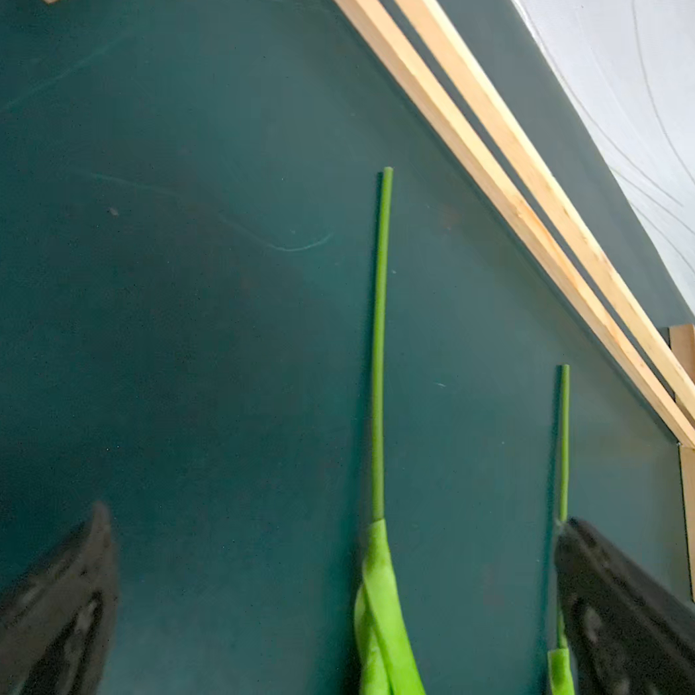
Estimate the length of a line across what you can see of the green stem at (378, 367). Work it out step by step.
True size ≈ 15.8 cm
Opposite edges: (375, 521), (384, 169)
Size in the image = √((384 − 375)² + (521 − 169)²) = 352 px
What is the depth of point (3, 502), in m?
0.111
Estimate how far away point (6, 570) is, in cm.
10.9
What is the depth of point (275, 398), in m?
0.167
